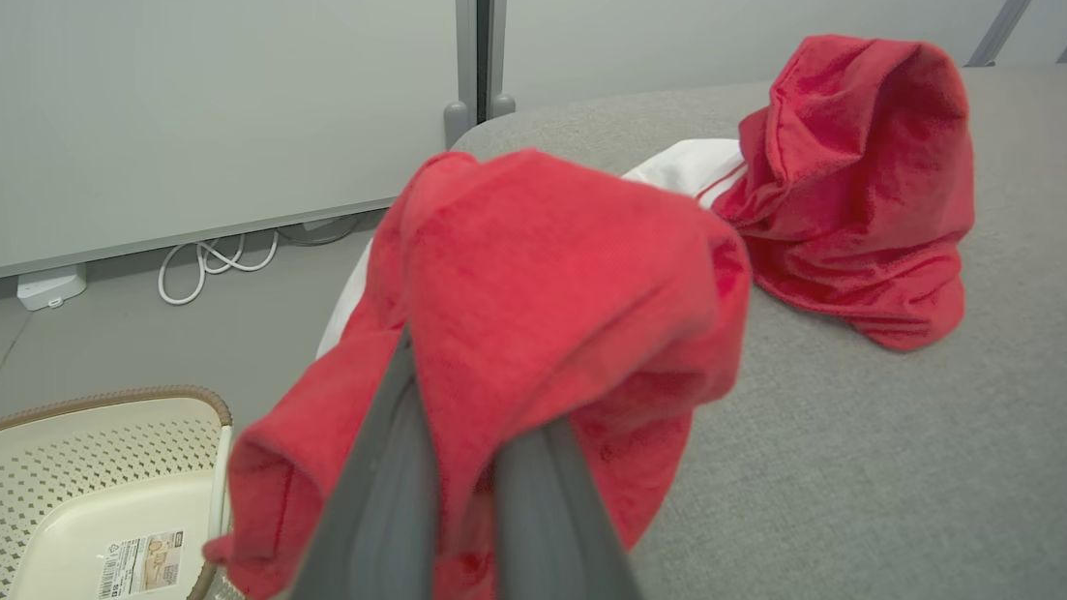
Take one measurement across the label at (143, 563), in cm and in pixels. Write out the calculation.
True span ≈ 8.3 cm
Opposite edges: (101, 573), (181, 556)
Apparent span = √((181 − 101)² + (573 − 556)²) = 82 px
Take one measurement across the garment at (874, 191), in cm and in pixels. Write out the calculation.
True span ≈ 11.9 cm
Opposite edges: (740, 176), (974, 203)
Apparent span = √((974 − 740)² + (203 − 176)²) = 236 px
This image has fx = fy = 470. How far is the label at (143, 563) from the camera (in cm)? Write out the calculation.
Depth = focal length × true span / apparent span = 470 × 8.3 / 82 = 47.6 cm
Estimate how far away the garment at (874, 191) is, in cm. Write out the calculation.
Depth = focal length × true span / apparent span = 470 × 11.9 / 236 = 23.7 cm
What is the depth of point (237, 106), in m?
0.662
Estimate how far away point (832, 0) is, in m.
0.781
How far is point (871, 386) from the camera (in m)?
0.227
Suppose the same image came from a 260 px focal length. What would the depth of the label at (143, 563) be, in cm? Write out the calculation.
Depth = focal length × true span / apparent span = 260 × 8.3 / 82 = 26.3 cm
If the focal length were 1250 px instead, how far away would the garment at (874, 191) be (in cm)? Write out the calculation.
Depth = focal length × true span / apparent span = 1250 × 11.9 / 236 = 63.0 cm
